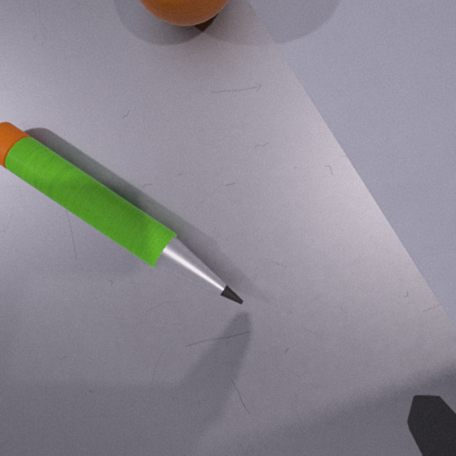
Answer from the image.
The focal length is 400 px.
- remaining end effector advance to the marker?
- 94 millimeters
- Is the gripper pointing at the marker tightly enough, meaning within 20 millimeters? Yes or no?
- No
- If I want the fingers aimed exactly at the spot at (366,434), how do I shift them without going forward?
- Right 77 millimeters, down 89 millimeters
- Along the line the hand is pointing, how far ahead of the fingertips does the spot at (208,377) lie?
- 80 millimeters
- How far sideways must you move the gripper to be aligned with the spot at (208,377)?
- Right 4 millimeters
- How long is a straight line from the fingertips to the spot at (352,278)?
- 114 millimeters
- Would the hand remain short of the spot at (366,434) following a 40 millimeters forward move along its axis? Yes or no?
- Yes
